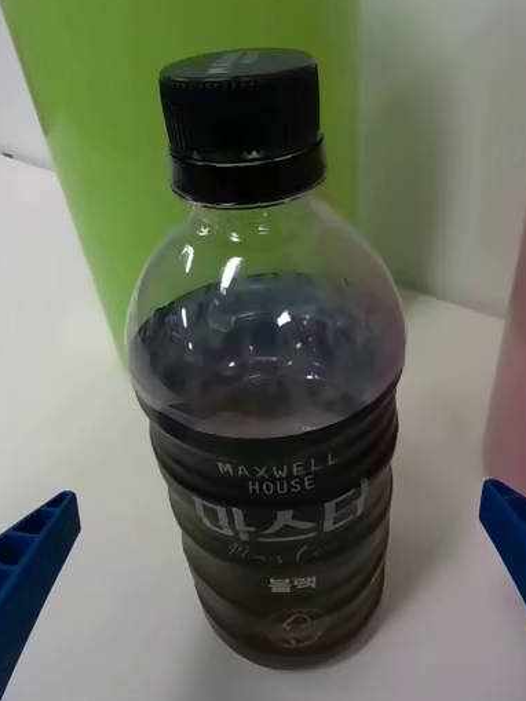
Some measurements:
<question>How far are pixel 446,199 and pixel 59,320 from each other?
(1) 14.8 centimeters
(2) 27.0 centimeters
(3) 8.1 centimeters</question>
<answer>(2)</answer>
<question>Seen from the camera, which is farther off, the bottle seen at 266,387 or pixel 426,174?
(1) pixel 426,174
(2) the bottle seen at 266,387</question>
<answer>(1)</answer>
<question>How far does pixel 510,262 sit from the bottle seen at 266,387?
(1) 16.2 centimeters
(2) 26.6 centimeters</question>
<answer>(2)</answer>
<question>distance from camera to pixel 59,320?
(1) 25.5 centimeters
(2) 38.2 centimeters</question>
<answer>(2)</answer>
<question>Tell me whether pixel 230,504 is closer to the camera than pixel 383,19.
(1) Yes
(2) No</question>
<answer>(1)</answer>
